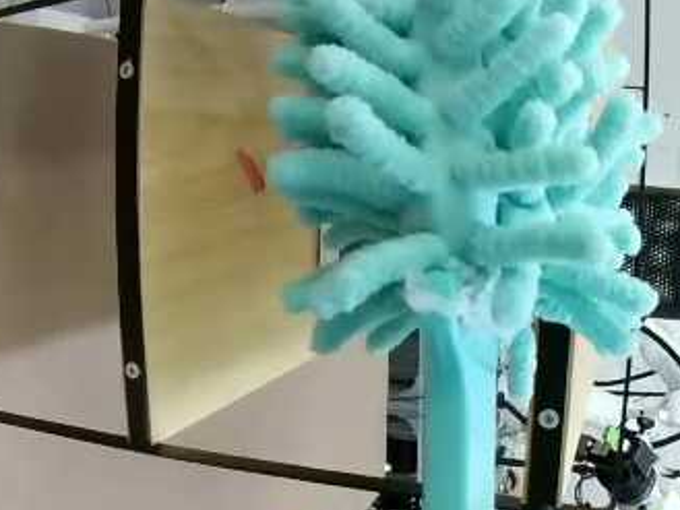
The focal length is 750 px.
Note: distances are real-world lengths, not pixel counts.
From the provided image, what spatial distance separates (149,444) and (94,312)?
22.1 cm

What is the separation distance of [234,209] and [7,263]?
167 millimetres

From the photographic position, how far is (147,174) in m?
0.311

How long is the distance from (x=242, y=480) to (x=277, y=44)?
476mm

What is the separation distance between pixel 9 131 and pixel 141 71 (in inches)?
7.03

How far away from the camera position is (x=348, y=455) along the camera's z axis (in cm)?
100.6

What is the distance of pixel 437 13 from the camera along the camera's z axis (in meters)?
0.126

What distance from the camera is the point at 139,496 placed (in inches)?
22.47

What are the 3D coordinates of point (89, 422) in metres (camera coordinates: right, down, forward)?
(-0.184, 0.117, 0.515)

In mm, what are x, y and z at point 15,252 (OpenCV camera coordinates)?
(-206, -5, 446)

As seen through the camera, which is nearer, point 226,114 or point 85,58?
point 226,114

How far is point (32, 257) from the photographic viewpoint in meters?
0.460

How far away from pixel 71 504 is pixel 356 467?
59.3 cm

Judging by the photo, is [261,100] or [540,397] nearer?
[540,397]

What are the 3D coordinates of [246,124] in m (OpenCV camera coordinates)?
(-0.049, -0.068, 0.384)

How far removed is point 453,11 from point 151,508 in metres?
0.553

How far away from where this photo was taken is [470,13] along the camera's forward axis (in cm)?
12.2

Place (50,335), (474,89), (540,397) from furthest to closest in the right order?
(50,335)
(540,397)
(474,89)

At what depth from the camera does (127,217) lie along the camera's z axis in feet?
1.011

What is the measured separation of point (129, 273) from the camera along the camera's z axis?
0.311 meters

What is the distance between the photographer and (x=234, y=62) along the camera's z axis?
14.50 inches

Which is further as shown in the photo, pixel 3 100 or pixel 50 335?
pixel 50 335

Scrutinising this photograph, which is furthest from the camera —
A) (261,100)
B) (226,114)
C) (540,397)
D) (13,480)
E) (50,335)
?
(50,335)
